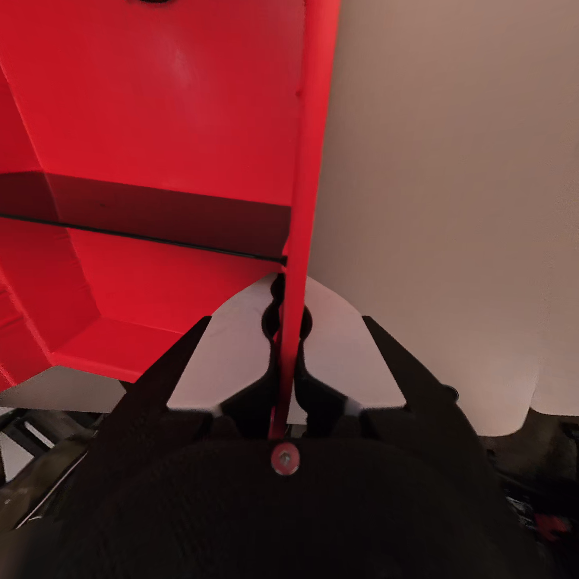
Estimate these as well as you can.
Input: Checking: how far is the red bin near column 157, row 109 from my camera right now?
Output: I'd say 5.3 inches.
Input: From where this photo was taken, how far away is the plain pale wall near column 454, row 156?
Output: Around 5.6 inches.
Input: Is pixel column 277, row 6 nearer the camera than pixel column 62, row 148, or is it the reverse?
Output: Pixel column 277, row 6 is the nearer one.
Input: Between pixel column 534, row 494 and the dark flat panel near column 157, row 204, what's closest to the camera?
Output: The dark flat panel near column 157, row 204.
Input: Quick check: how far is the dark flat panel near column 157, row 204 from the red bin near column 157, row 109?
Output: My estimate is 2.0 inches.
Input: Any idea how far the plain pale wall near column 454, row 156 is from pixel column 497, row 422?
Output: Roughly 10.3 inches.
